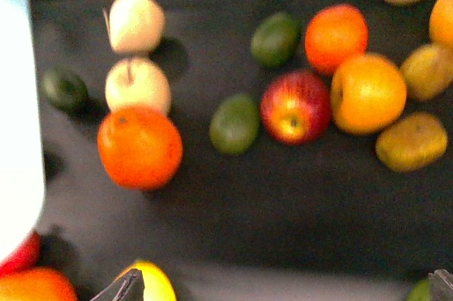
[request] If the camera pans right, does the orange near [337, 30] leave the frame later or earlier than whatever is at the centre right now?
[reply] later
[request] Turn this picture through a half turn: is the orange near [337, 30] then on the left or right of it?
[reply] left
